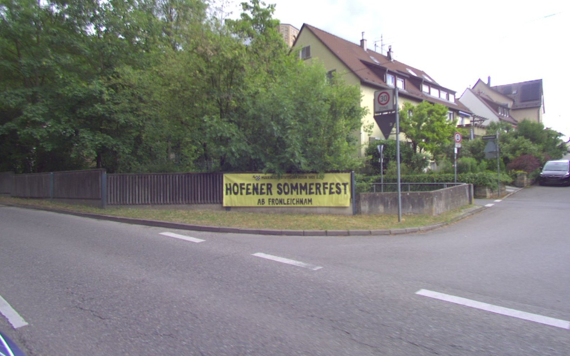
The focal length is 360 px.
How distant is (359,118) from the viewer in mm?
15225

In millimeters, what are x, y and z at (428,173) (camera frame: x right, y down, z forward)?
(9476, -307, 23645)

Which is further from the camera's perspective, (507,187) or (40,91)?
(507,187)

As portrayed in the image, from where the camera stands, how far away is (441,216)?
11.7 metres

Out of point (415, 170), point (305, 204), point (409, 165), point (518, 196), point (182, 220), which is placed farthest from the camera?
point (409, 165)

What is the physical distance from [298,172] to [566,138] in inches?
1337

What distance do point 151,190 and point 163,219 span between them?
2.60 meters

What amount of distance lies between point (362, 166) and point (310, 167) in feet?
5.55

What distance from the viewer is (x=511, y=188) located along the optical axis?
2357cm

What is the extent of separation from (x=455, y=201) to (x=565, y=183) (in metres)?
15.7

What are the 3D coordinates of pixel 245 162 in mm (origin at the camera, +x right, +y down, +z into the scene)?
(-1273, -510, 11802)

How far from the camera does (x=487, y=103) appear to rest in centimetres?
4980

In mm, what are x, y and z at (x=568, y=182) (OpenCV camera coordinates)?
(18859, 287, 23615)

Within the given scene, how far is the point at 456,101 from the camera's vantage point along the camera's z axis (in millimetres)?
41764

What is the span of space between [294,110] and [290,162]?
2.15 metres

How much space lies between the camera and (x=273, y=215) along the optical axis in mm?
10305

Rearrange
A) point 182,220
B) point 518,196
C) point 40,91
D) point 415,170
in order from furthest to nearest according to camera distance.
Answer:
point 415,170 → point 518,196 → point 40,91 → point 182,220

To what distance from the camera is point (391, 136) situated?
29448 millimetres

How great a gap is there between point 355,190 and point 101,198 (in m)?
8.03

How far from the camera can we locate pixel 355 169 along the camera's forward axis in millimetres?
11053

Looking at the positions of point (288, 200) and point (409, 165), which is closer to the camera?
point (288, 200)

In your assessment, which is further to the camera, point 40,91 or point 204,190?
point 40,91

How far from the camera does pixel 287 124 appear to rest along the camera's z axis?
39.0ft
